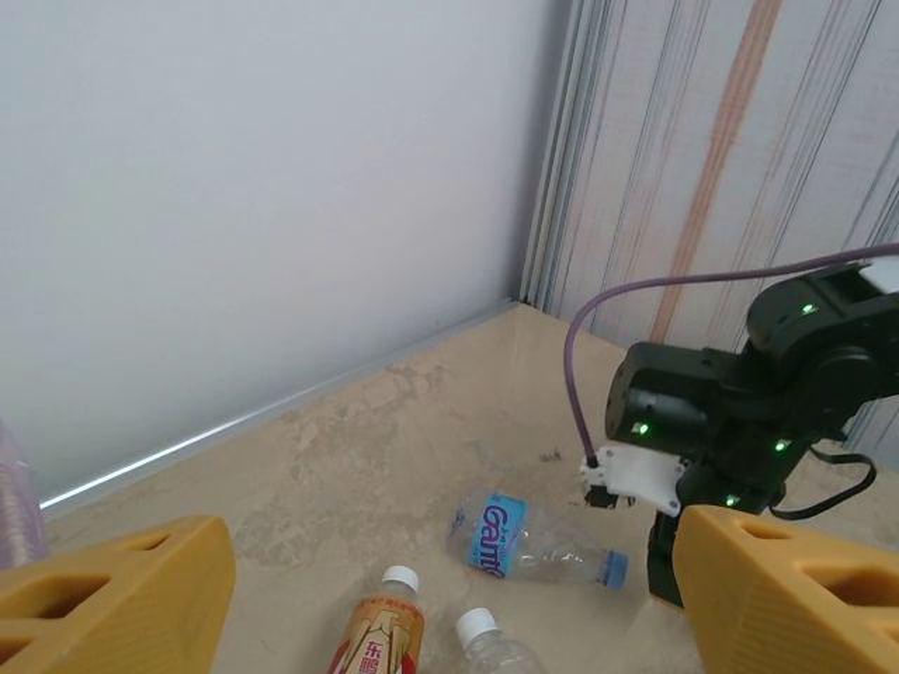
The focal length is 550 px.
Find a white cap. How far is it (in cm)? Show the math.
Pixel: (479, 621)
Edges: (458, 634), (491, 615)
Apparent span = sqrt((491 - 458)**2 + (634 - 615)**2) = 38 px
Real span ~ 2.8 cm
Distance = focal length * real span / apparent span = 550 * 2.8 / 38 = 40.5 cm
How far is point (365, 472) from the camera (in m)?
0.604
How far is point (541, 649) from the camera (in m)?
0.445
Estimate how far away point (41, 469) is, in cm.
58.9
